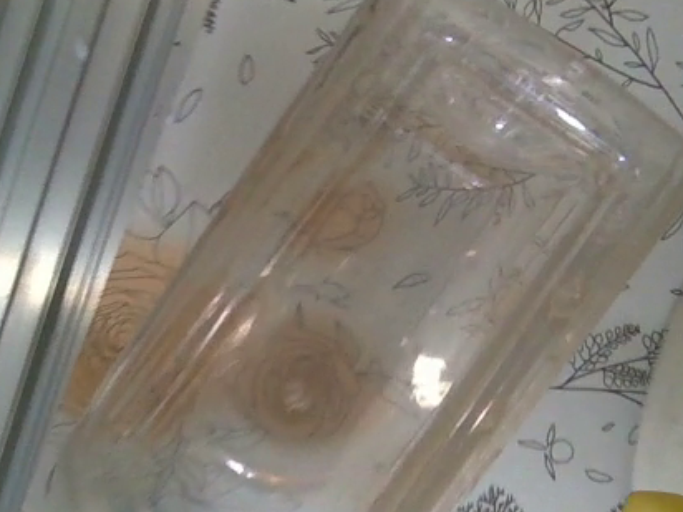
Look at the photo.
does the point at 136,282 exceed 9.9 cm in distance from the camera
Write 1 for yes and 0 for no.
1
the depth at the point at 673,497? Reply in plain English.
That's 8.8 cm.
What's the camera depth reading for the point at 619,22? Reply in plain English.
It's 15.6 cm away.
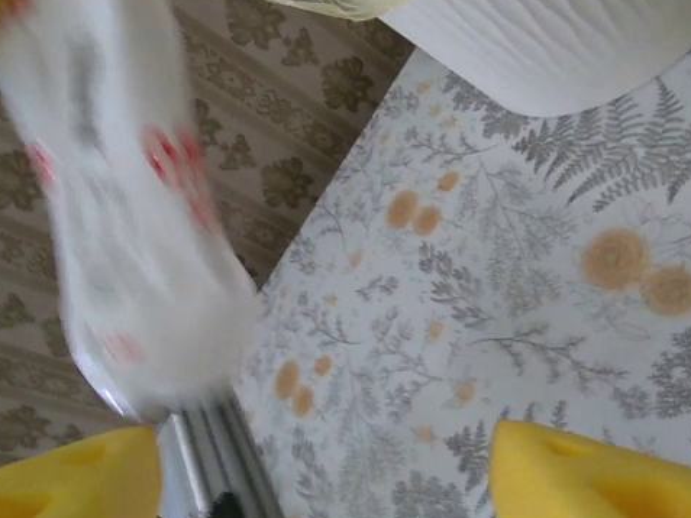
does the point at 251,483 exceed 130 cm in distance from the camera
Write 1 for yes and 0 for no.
0
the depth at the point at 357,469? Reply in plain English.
That's 44.7 cm.
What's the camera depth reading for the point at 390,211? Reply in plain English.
It's 54.3 cm away.
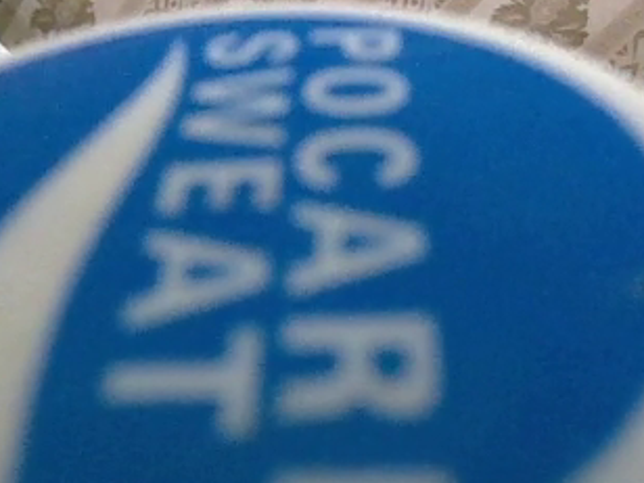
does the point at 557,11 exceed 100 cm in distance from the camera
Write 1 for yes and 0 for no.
0
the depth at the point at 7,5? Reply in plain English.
That's 70.3 cm.
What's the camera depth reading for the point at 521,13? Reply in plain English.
It's 56.7 cm away.
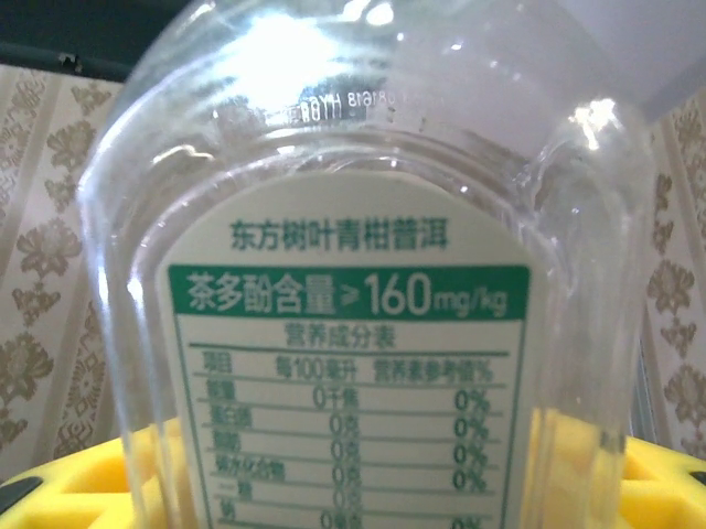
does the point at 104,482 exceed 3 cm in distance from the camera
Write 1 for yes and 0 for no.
1
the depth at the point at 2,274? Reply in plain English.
That's 47.4 cm.
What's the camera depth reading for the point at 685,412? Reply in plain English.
It's 51.4 cm away.
